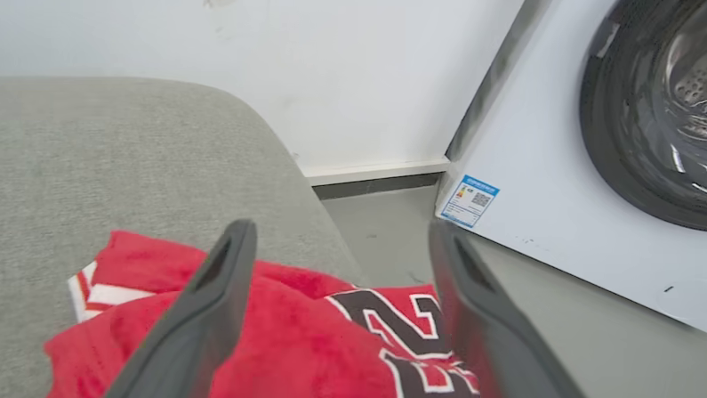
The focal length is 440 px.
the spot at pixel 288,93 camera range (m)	0.64
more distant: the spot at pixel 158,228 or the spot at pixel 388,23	spot at pixel 388,23
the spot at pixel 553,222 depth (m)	0.79
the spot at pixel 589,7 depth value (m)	0.58
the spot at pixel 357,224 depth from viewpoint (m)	0.80
